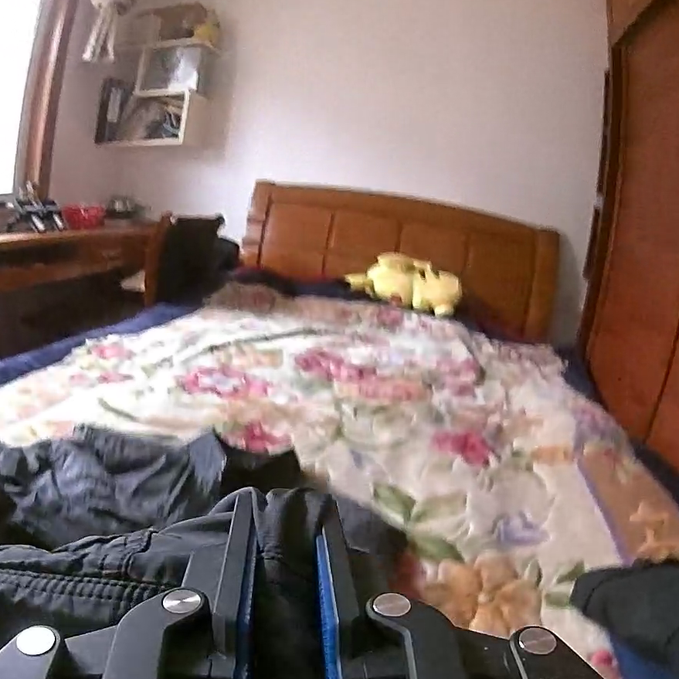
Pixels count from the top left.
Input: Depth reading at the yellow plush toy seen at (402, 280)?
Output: 193 cm
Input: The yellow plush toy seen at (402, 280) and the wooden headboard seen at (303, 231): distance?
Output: 55 cm
